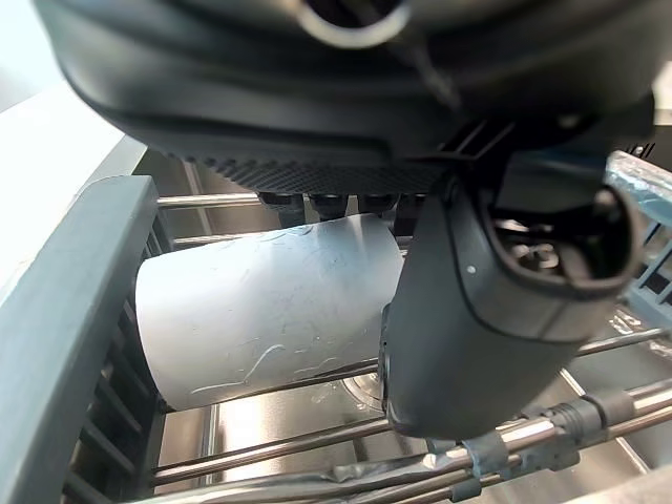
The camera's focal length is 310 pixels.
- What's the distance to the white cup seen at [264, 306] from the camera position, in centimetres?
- It's roughly 10.4 centimetres from the lens.
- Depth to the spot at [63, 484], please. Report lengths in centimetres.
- Maybe 9.9 centimetres.
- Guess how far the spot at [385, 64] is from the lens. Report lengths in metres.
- 0.041 metres or so.
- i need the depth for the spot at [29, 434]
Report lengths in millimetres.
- Roughly 97 millimetres from the viewpoint.
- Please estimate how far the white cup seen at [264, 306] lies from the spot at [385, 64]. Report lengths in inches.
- Looks like 3.2 inches.
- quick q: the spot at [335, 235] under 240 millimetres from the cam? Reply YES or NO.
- YES
